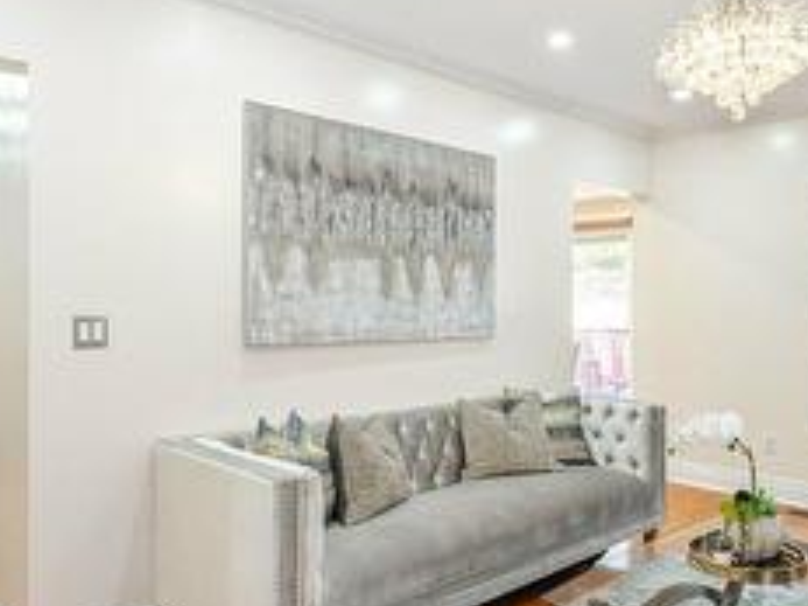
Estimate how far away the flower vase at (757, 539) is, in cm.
244.9
